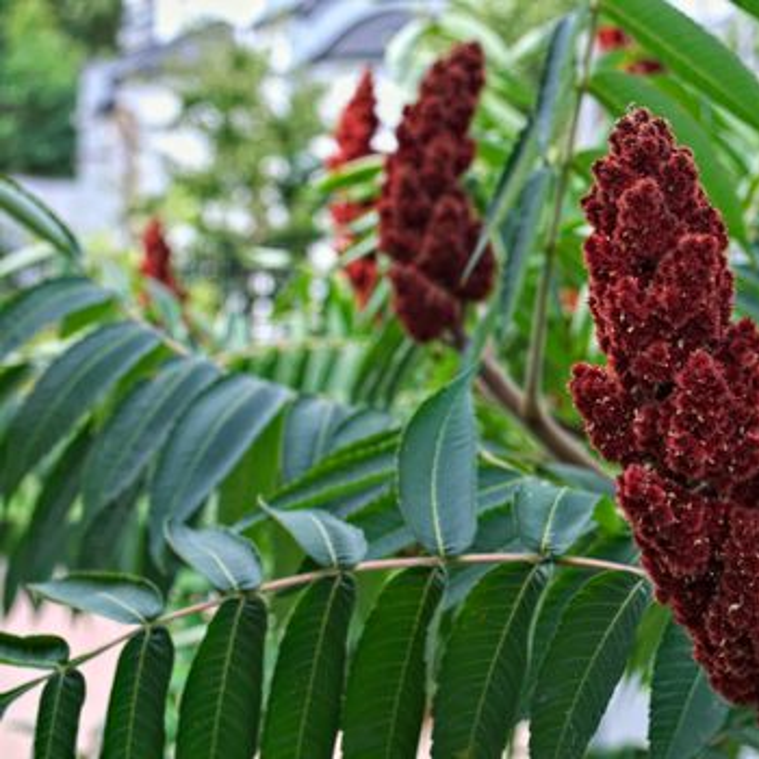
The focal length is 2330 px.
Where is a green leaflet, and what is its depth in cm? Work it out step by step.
Pixel: (536, 126)
Opposite edges: (467, 274), (582, 14)
Apparent span = sqrt((582 - 467)^2 + (274 - 14)^2) = 284 px
True span: about 10.0 cm
Distance from the camera = focal length * true span / apparent span = 2330 * 10.0 / 284 = 82.0 cm
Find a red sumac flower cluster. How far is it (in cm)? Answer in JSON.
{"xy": [723, 449], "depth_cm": 58.0}
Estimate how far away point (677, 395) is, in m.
0.578
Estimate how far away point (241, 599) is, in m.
0.698
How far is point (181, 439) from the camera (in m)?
0.889
